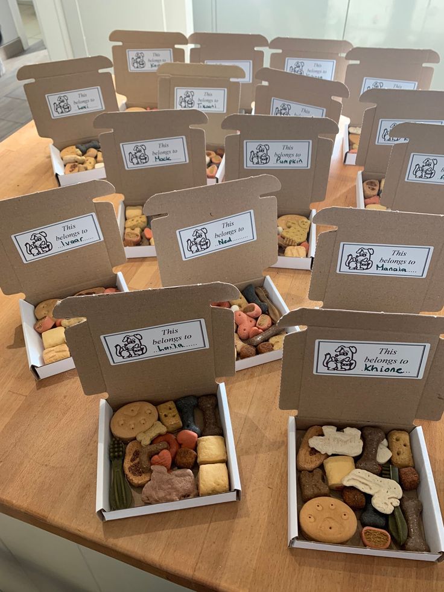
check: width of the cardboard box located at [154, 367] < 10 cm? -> Nope
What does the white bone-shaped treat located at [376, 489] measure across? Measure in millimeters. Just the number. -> 26
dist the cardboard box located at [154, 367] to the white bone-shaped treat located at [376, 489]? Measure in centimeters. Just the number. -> 22.8
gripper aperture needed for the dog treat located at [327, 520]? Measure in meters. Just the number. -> 0.049
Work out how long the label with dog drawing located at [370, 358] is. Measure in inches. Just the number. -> 3.9
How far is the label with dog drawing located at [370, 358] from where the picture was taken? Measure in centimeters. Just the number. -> 56.0
